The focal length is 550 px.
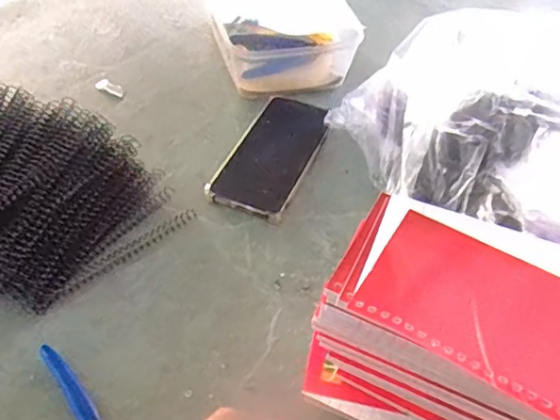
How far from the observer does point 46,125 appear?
510 millimetres

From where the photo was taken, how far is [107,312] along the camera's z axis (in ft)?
1.49

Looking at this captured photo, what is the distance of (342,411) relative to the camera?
326mm

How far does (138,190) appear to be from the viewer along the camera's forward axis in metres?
0.53

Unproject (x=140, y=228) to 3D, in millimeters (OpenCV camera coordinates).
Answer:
(-129, 17, 509)

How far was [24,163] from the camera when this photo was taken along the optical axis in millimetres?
467

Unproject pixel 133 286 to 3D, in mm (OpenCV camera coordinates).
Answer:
(-126, 66, 473)

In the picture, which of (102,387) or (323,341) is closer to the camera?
(323,341)

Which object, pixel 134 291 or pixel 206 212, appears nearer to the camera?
pixel 134 291

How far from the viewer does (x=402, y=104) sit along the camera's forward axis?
580 mm

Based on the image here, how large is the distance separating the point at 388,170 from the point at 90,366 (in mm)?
326

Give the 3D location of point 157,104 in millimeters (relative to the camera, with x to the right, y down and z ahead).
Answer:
(-143, -125, 648)

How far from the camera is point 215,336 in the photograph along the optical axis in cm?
44.5

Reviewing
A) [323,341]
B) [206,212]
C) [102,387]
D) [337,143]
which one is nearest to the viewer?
[323,341]

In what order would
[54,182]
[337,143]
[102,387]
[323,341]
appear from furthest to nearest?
1. [337,143]
2. [54,182]
3. [102,387]
4. [323,341]

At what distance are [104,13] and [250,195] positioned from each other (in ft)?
1.41

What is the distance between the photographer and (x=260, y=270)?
49.1cm

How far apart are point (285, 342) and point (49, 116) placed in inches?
12.01

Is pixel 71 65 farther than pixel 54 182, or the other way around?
pixel 71 65

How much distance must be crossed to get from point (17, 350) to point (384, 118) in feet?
1.33

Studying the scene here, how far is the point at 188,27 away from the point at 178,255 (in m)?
0.42

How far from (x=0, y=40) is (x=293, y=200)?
1.625ft

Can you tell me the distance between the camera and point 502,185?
0.48 meters
